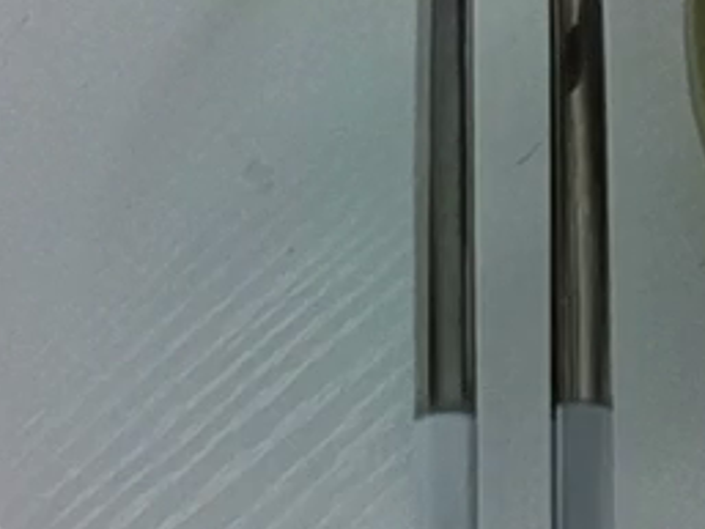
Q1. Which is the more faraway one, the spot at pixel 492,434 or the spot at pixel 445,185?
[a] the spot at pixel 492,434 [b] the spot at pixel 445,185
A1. a

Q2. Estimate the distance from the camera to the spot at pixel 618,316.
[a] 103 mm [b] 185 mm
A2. b

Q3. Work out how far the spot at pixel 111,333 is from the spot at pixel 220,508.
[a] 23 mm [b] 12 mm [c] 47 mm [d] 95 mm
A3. c

